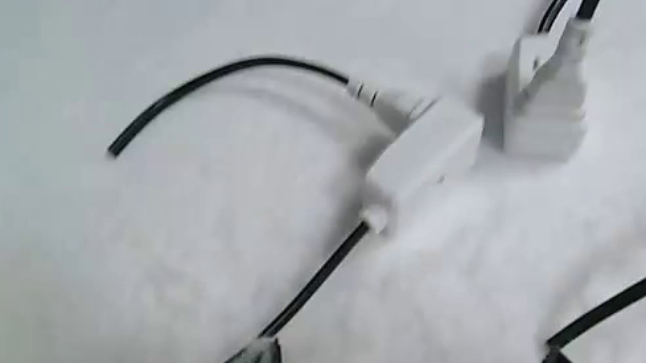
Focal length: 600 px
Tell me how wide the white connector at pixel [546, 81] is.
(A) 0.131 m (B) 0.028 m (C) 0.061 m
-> B
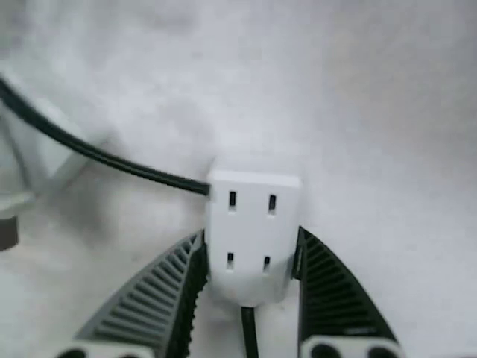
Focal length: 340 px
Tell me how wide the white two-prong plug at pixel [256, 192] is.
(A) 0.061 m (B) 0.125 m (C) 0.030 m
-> C
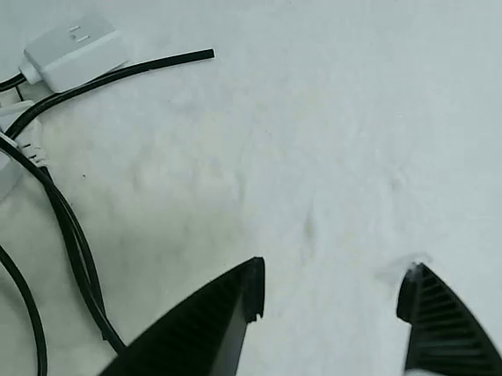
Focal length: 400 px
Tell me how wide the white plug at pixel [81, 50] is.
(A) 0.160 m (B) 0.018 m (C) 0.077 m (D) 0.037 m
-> D
